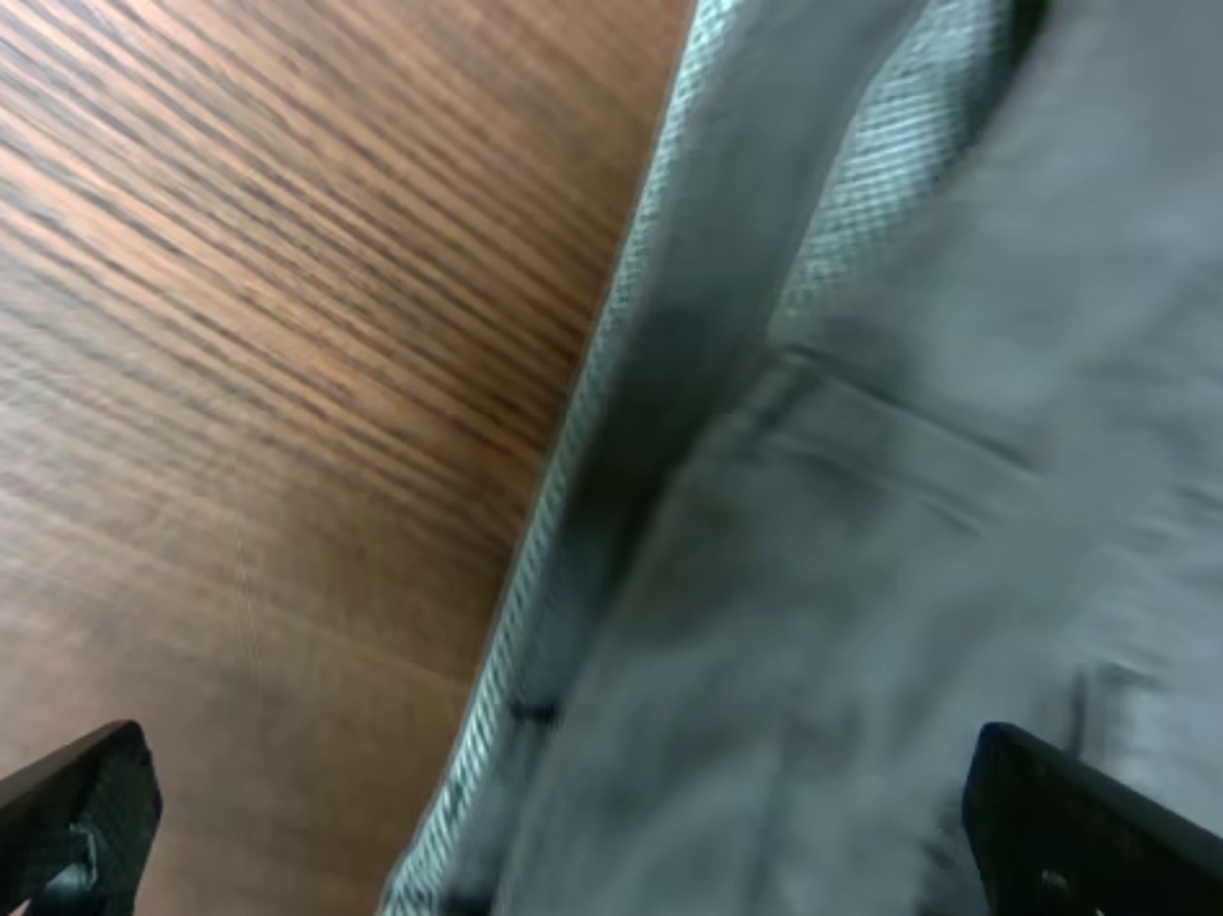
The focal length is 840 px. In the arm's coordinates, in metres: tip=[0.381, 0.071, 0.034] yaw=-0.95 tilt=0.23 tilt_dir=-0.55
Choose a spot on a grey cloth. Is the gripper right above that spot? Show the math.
Grey cloth: at (1017, 490)
Spot straight below the gripper: (505, 586)
Gap right in the image ≈ 0.095 m
Gap up in the image ≈ 0.009 m
Image right, in the arm's axes = (cos(yaw), sin(yaw)) = (cos(-0.95), sin(-0.95)) = (0.582, -0.813)
Image up, in the arm's axes = (-sin(yaw), cos(yaw)) = (0.813, 0.582)
Move = gap right × image right + gap up × image up = 0.095 × (0.582, -0.813) + 0.009 × (0.813, 0.582) = (0.063, -0.072) m
Target = tip + move = (0.381, 0.071) + (0.063, -0.072) = (0.444, -0.001) m
Distance to move = √(0.063² + (-0.072)²) = 0.096 m
Lined up (within 0.02 m)? 0.096 ≥ 0.02, so no
